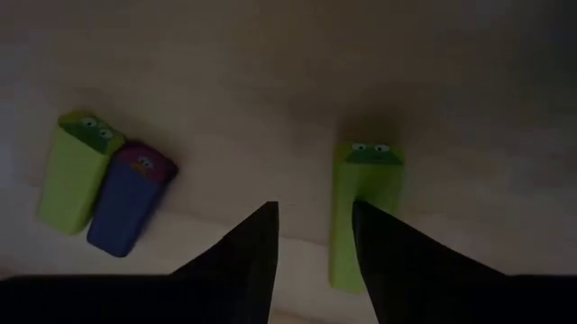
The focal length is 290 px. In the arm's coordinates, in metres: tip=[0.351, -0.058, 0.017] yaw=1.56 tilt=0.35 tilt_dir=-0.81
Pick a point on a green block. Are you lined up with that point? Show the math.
Green block: at (87, 140)
Where the gripper would land: (324, 188)
Gap right in the image ~ -0.096 m
Gap up in the image ~ 0.019 m
Image right, in the arm's axes = (cos(yaw), sin(yaw)) = (cos(1.56), sin(1.56)) = (0.011, 1.000)
Image up, in the arm's axes = (-sin(yaw), cos(yaw)) = (-1.000, 0.011)
Move = gap right * image right + gap up * image up = -0.096 * (0.011, 1.000) + 0.019 * (-1.000, 0.011) = (-0.020, -0.096) m
Target = tip + move = (0.351, -0.058) + (-0.020, -0.096) = (0.331, -0.154) m
Distance to move = sqrt((-0.020)**2 + (-0.096)**2) = 0.098 m
Lined up (within 0.02 m)? 0.098 >= 0.02, so no
